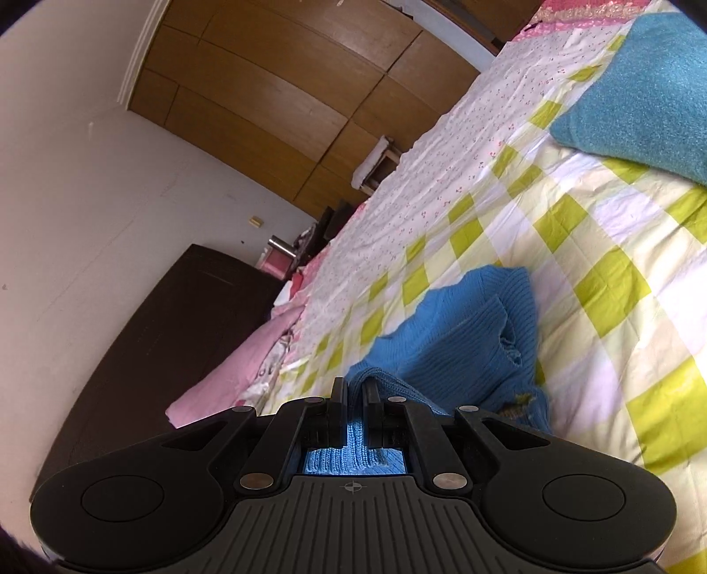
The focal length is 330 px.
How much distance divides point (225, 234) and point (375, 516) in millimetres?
2133

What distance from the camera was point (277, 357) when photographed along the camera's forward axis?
1078 millimetres

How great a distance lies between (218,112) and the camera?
2.046 meters

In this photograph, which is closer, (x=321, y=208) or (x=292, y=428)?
(x=292, y=428)

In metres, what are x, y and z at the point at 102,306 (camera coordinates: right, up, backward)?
(-1.183, -0.009, -1.218)

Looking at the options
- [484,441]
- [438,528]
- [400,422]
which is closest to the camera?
[438,528]

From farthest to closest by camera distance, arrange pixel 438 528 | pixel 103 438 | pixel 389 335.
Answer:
pixel 103 438
pixel 389 335
pixel 438 528

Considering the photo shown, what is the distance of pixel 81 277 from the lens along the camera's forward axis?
3.972 feet

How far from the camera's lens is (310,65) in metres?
1.764

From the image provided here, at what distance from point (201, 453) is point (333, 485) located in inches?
1.21

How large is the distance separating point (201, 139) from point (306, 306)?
198.0cm

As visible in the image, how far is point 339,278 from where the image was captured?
3.316 feet

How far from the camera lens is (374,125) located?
201.0 centimetres

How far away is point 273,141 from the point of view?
2191mm

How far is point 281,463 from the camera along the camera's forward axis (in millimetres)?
62

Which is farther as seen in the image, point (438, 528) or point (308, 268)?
point (308, 268)

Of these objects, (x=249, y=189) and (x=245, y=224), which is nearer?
(x=245, y=224)

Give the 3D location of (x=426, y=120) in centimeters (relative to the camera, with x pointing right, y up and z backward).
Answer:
(47.9, 123.2, -192.2)

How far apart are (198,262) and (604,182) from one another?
173.5cm

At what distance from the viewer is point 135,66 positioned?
1.686 m

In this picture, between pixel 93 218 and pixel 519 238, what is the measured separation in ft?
6.654

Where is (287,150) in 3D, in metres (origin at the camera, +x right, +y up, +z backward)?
(-0.494, 1.147, -2.229)

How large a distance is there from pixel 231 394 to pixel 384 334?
2.389 ft
